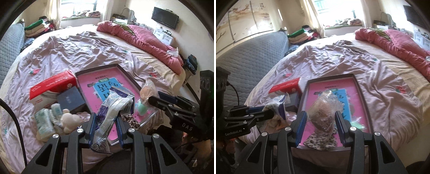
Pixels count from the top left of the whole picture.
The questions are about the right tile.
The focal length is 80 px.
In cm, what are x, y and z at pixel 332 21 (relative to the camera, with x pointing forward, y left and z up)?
(247.3, -46.2, 289.6)

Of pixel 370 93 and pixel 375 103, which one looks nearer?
pixel 375 103

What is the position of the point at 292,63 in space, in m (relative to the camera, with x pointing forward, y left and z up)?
(0.705, 0.268, 0.267)

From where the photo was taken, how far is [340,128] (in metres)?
0.086

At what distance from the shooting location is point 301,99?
1.023 ft

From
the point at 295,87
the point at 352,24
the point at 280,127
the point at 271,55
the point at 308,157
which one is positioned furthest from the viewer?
the point at 352,24

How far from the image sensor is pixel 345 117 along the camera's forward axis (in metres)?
0.247

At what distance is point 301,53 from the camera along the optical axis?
0.732 m

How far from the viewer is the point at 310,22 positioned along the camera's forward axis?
1.953 meters

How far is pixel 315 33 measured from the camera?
200.3 cm

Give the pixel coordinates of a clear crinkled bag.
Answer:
(324, 111)

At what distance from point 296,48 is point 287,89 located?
4.608ft

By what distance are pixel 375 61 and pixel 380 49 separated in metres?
0.368

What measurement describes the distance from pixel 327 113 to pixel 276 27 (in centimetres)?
242.3

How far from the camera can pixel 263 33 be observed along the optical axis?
0.990 m

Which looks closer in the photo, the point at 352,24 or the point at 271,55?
the point at 271,55

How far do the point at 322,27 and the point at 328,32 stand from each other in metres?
0.419

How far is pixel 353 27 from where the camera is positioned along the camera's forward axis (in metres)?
2.093
